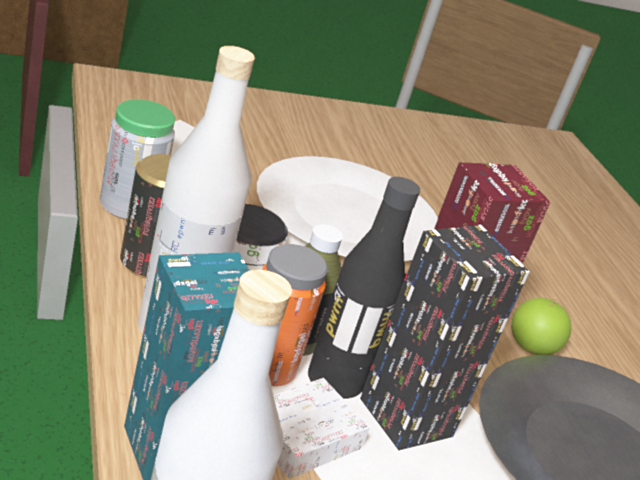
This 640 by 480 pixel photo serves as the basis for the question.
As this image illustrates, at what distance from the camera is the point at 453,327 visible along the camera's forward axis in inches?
32.25

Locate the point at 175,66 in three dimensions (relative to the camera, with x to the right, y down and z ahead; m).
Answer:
(-0.543, -0.651, 3.565)

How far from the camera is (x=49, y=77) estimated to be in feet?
10.581

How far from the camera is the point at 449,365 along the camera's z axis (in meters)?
0.852

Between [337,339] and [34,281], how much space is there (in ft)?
5.169

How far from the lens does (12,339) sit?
212.3 centimetres

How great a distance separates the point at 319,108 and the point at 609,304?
548 mm

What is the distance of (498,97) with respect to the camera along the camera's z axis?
2.395 m

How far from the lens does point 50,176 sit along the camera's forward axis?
2171 millimetres

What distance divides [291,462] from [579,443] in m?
0.324

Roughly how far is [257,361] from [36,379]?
5.286ft

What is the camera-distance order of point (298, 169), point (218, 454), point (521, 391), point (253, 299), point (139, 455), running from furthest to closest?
point (298, 169) > point (521, 391) > point (139, 455) > point (218, 454) > point (253, 299)

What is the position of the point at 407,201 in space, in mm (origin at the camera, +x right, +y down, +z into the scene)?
(77, -34, 834)

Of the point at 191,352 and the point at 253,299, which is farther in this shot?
the point at 191,352

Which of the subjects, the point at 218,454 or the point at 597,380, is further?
the point at 597,380

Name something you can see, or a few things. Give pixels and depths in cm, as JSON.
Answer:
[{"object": "bottle", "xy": [365, 295], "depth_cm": 87.1}, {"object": "box", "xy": [316, 427], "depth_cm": 85.2}]

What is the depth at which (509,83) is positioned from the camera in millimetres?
2370

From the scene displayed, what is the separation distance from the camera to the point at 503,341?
3.590 feet
